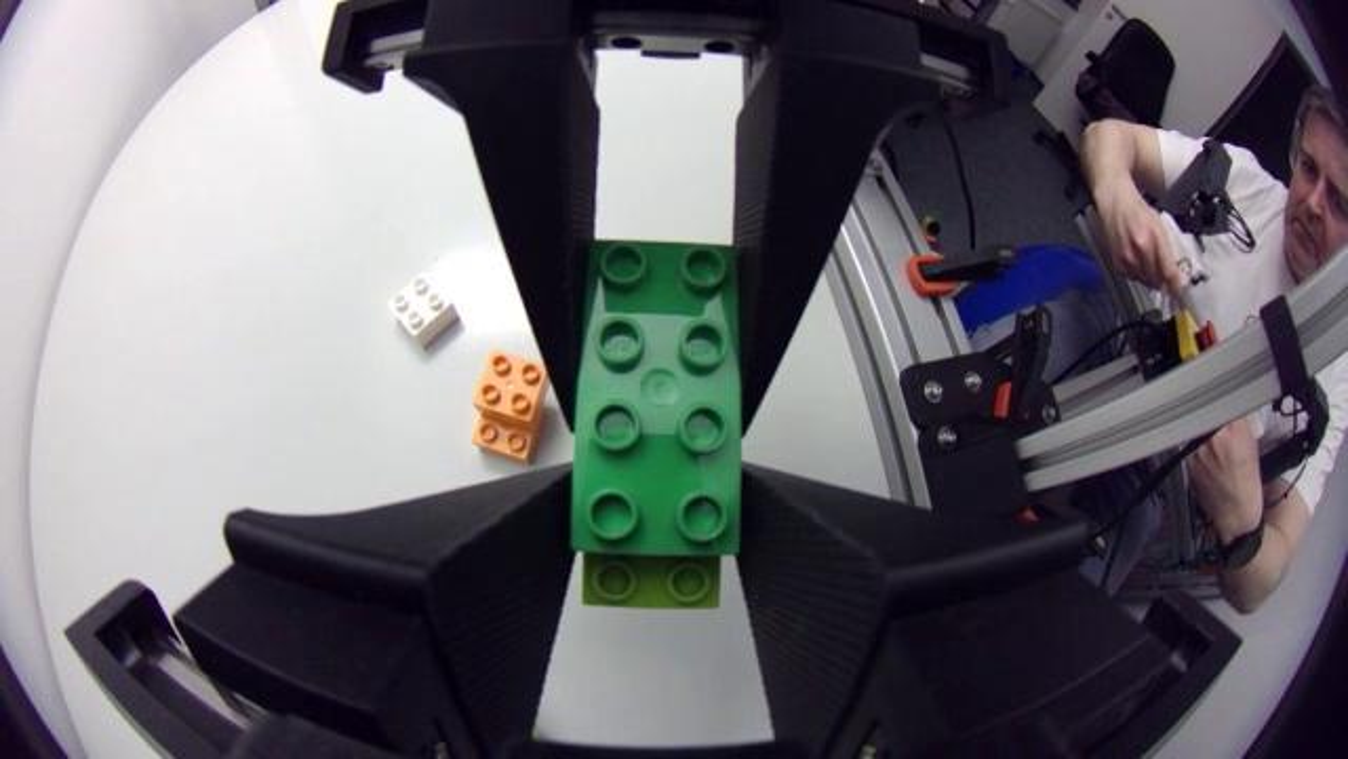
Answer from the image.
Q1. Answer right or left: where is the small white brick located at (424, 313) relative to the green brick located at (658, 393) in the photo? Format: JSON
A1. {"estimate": "left"}

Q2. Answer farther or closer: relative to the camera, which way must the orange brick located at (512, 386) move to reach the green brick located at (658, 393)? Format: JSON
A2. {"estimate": "closer"}

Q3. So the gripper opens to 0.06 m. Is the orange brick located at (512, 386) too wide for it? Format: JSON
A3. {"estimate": false}

